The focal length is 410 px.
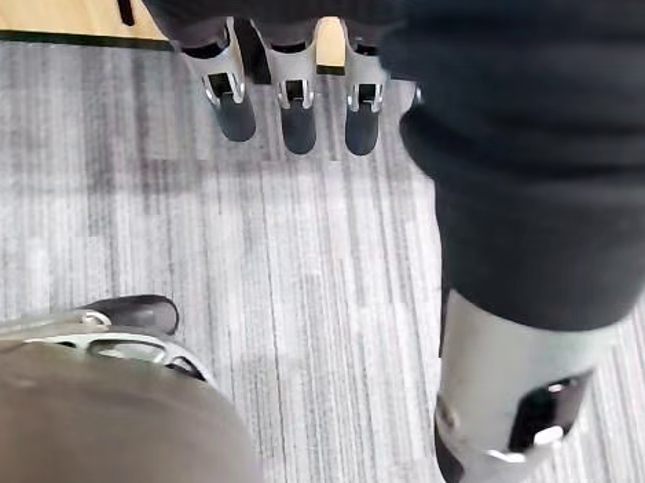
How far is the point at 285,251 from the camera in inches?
24.60

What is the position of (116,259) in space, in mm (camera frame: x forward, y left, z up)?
(567, 273, -24)

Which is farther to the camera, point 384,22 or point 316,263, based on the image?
point 316,263

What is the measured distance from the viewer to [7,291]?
0.534 metres

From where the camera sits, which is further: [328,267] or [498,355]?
[328,267]

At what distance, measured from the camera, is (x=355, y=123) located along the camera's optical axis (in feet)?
0.601

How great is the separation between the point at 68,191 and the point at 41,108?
0.120m

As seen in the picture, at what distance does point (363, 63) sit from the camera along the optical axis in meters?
0.149

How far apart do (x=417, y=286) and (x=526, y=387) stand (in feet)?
1.990

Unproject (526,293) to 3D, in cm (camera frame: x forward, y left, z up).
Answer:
(6.8, -3.4, -0.9)

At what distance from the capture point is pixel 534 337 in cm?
7.2

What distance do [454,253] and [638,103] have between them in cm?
3.4

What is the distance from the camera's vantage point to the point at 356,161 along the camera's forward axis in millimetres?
679

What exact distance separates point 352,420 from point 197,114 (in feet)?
1.669

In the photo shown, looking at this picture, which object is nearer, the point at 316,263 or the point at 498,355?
the point at 498,355

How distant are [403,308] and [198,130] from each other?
1.360ft

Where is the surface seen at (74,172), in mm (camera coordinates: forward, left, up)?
(573, 329, 91)

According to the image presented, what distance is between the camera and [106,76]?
23.75 inches

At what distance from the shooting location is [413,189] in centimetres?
69.7

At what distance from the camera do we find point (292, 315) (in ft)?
2.015

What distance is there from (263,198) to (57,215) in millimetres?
267
